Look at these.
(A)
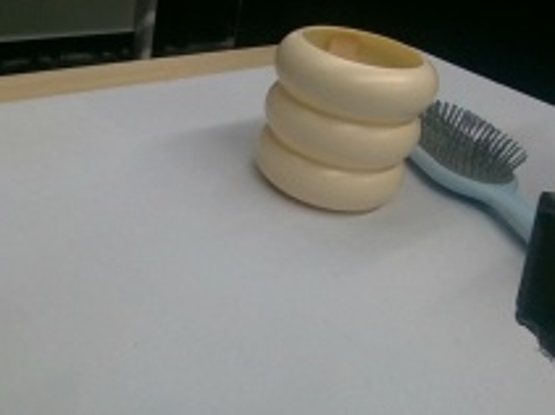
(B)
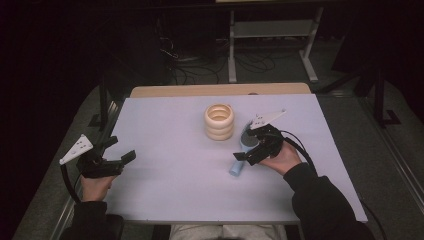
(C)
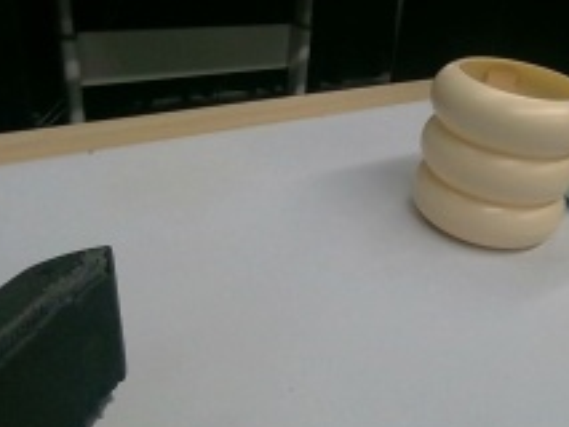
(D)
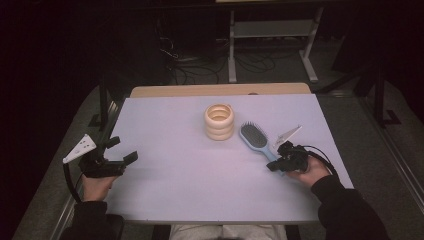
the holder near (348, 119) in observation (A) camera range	34.5 cm
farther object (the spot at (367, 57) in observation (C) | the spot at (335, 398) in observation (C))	The spot at (367, 57) in observation (C)
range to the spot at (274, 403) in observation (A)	24.4 cm
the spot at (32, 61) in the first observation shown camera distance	185.6 cm
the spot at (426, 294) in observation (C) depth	31.1 cm
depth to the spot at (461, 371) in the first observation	28.9 cm
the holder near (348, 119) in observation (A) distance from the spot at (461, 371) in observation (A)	14.7 cm
